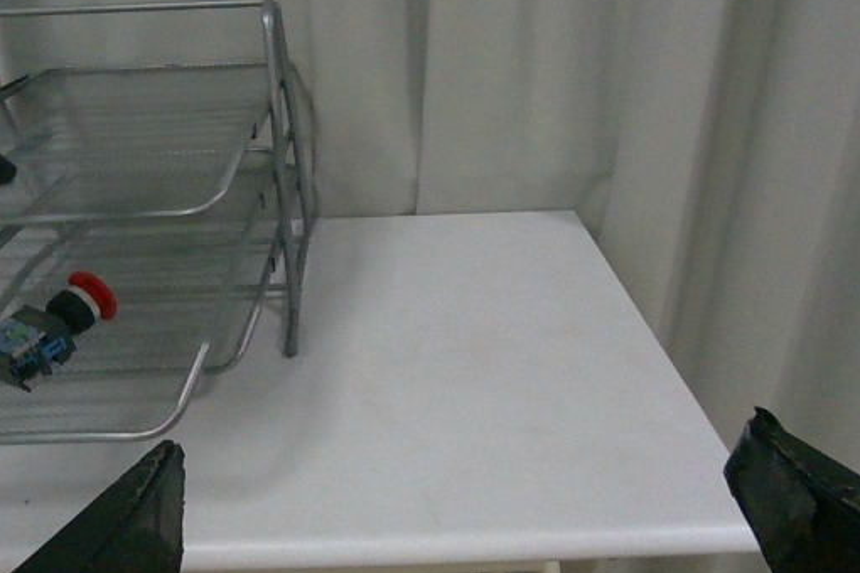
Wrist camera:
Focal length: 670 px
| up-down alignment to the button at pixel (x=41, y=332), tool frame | Down 14.9 cm. |
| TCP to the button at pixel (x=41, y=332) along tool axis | 25.5 cm. |
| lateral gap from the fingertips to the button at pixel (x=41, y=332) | Left 20.8 cm. |
